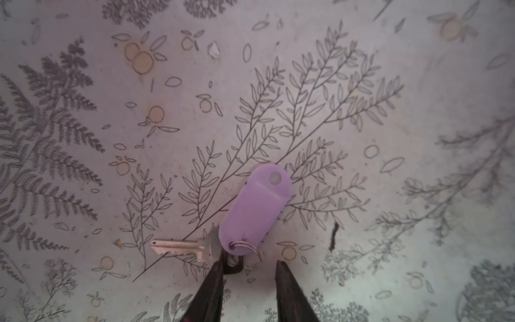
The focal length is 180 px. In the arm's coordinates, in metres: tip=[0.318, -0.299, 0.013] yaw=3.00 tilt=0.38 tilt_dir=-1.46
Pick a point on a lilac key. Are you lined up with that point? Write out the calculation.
Lilac key: at (263, 196)
Spot straight below the gripper: (249, 267)
Offset right in the picture ≈ 0.008 m
Offset up in the picture ≈ 0.038 m
Picture right, in the arm's axes = (cos(yaw), sin(yaw)) = (cos(3.00), sin(3.00)) = (-0.990, 0.141)
Picture up, in the arm's axes = (-sin(yaw), cos(yaw)) = (-0.141, -0.990)
Move = offset right × picture right + offset up × picture up = 0.008 × (-0.990, 0.141) + 0.038 × (-0.141, -0.990) = (-0.013, -0.036) m
Goal = tip + move = (0.318, -0.299) + (-0.013, -0.036) = (0.305, -0.335) m
Length of the move = √((-0.013)² + (-0.036)²) = 0.038 m
Lined up (within 0.02 m)? 0.038 ≥ 0.02, so no
